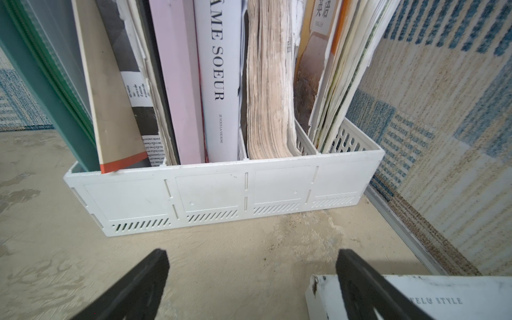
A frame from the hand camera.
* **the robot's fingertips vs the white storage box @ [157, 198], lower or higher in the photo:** Lower
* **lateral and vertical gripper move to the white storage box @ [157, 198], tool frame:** Left 10.1 centimeters, down 3.1 centimeters
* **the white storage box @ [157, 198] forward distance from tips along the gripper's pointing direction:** 8.8 centimeters
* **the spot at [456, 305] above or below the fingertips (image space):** Below
